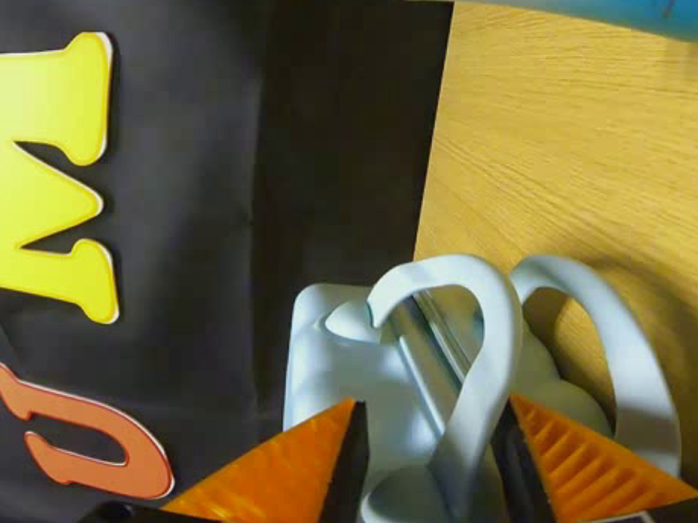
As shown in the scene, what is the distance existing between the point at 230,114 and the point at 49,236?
26.7 centimetres

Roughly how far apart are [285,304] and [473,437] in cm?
41.6

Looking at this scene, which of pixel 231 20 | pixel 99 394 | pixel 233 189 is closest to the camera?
pixel 231 20

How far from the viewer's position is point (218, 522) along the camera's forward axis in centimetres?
7.4

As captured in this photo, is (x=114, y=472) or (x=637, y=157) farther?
(x=114, y=472)

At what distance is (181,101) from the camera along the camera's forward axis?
425mm

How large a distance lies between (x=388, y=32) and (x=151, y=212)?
315 mm

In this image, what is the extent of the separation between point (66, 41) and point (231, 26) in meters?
0.186

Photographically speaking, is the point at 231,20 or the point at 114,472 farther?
the point at 114,472

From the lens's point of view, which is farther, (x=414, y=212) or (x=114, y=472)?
(x=114, y=472)

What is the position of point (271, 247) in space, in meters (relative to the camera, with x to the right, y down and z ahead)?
(-0.080, -0.015, 0.492)

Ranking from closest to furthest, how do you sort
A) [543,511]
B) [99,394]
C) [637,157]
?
[543,511] → [637,157] → [99,394]

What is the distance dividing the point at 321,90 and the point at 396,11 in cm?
11.6

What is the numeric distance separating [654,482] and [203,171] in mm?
457

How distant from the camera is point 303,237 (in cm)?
49.2

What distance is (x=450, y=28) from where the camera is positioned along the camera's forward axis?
419 mm

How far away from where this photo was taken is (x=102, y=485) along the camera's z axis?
652mm

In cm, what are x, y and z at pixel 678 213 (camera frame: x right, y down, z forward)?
(12.6, -1.7, 15.3)

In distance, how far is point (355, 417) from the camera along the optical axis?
128 mm

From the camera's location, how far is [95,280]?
1.630ft

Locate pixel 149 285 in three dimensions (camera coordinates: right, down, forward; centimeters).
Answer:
(-22.1, 3.5, 50.4)

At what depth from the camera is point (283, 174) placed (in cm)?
46.2

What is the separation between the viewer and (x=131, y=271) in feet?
1.628
